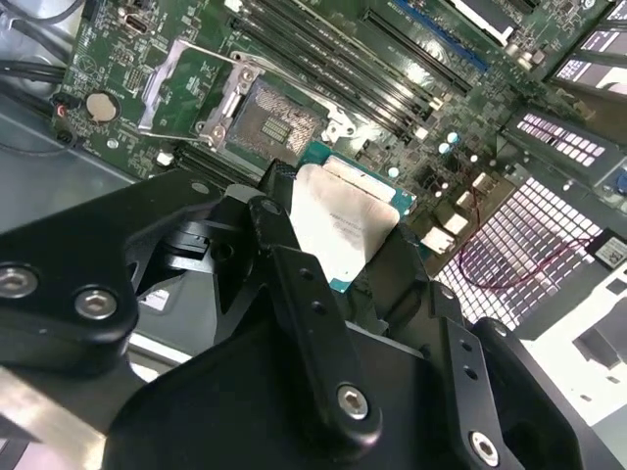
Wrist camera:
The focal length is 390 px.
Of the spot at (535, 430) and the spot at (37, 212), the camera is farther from the spot at (37, 212).
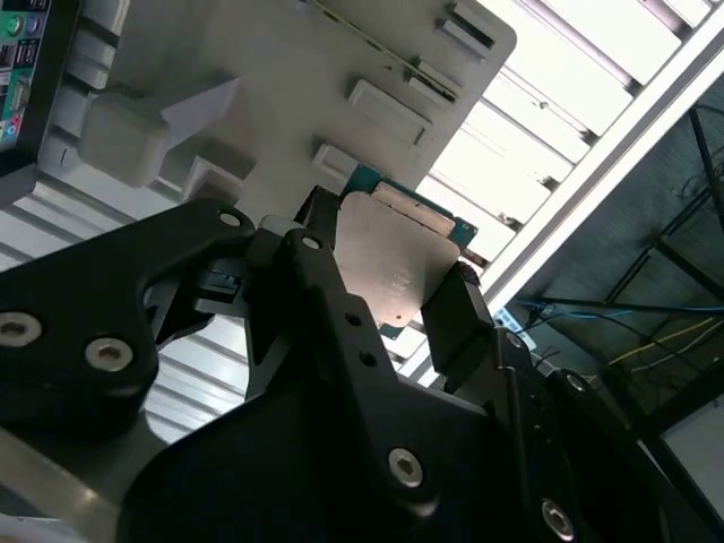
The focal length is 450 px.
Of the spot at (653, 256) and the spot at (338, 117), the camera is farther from the spot at (653, 256).
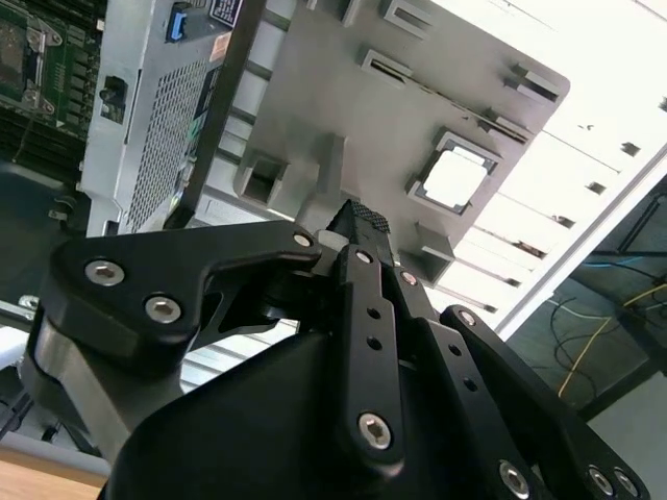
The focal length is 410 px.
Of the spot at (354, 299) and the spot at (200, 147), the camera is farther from the spot at (200, 147).
